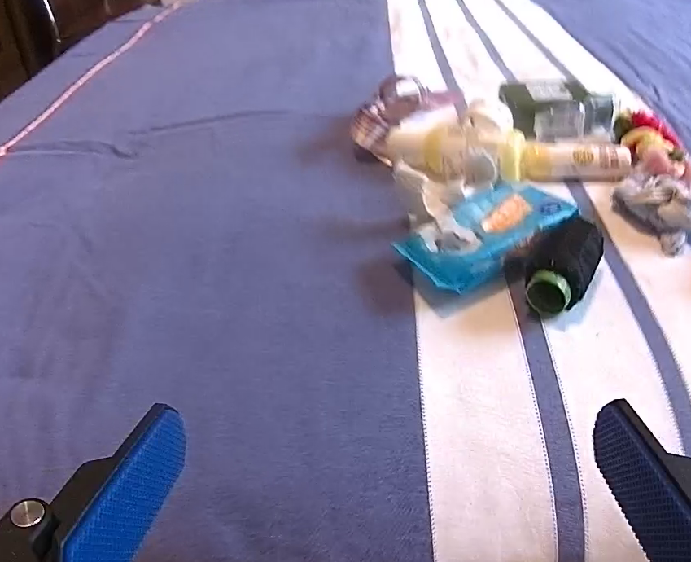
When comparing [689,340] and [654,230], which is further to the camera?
[654,230]

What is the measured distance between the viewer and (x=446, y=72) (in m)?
0.413

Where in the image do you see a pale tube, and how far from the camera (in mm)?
(580, 159), 265 mm

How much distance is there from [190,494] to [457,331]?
0.125m

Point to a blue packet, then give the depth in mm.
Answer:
(478, 234), 224 mm

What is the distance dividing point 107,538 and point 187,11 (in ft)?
2.773

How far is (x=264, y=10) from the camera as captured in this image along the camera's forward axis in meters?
0.647

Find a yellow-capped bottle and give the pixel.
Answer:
(458, 145)

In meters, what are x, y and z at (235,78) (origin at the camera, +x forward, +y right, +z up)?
(0.445, -0.108, 0.191)

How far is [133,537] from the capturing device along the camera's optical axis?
83 mm

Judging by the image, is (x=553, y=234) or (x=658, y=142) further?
(x=658, y=142)

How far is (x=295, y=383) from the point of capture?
7.70 inches

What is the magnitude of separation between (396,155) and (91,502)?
259 mm

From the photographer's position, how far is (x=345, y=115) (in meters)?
0.360

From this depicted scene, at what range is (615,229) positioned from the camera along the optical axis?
0.235m

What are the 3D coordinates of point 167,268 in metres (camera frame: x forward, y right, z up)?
(0.255, -0.095, 0.006)

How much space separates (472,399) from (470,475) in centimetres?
3.0

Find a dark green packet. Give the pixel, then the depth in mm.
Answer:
(544,98), 303 mm

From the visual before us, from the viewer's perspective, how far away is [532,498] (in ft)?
0.493

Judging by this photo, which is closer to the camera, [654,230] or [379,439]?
[379,439]

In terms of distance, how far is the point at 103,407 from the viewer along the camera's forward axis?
0.650 ft
